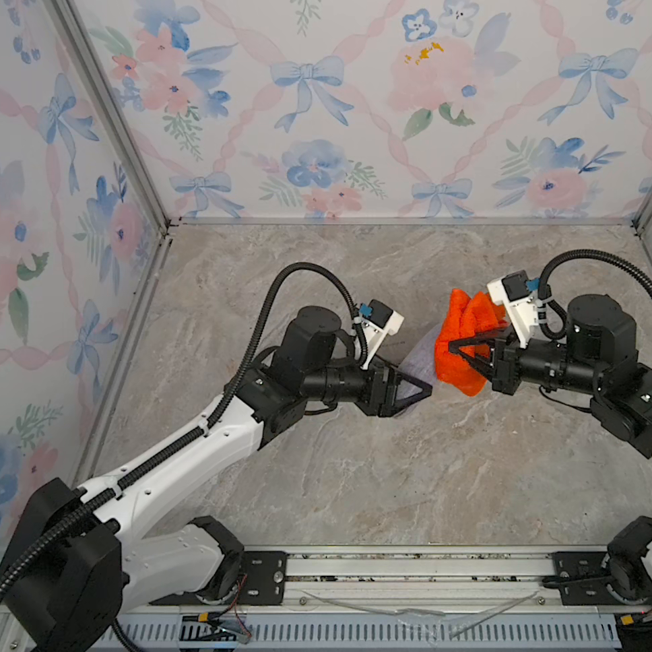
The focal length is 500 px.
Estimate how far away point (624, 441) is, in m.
0.54
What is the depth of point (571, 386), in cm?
60.9
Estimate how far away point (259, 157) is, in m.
1.13
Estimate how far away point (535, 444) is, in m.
0.89
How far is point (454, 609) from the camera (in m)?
0.74
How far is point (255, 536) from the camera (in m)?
0.80
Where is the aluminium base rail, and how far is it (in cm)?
(357, 598), 74.7 cm
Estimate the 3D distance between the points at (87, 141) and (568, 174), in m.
1.03
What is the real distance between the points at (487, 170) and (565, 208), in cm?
24.5
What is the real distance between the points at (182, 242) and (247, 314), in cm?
28.5
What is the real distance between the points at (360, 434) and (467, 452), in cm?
19.2
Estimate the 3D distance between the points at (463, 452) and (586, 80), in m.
0.76
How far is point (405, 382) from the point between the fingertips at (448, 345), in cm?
10.5
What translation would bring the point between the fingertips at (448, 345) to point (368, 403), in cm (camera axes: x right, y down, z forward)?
-11.1, 7.0, -4.2
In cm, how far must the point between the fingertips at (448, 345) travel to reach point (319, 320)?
19.2
